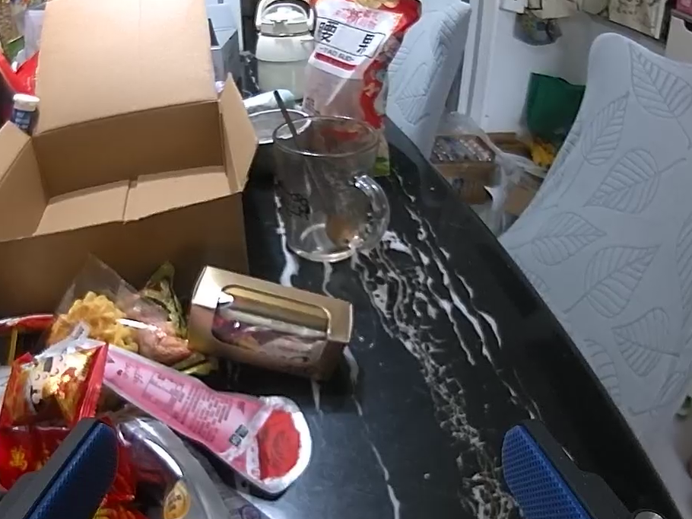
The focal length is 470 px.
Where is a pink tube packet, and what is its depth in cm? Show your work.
Location: (258, 434)
Endpoints: (146, 358), (306, 465)
Span in the image = √((306 − 146)² + (465 − 358)²) = 192 px
True span ≈ 11.7 cm
Distance from the camera = focal length × true span ÷ span in the image = 470 × 11.7 ÷ 192 = 28.6 cm
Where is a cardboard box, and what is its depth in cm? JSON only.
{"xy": [131, 170], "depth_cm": 53.0}
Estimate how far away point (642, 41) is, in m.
1.54
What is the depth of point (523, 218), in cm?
74.0
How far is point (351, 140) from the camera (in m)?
0.39
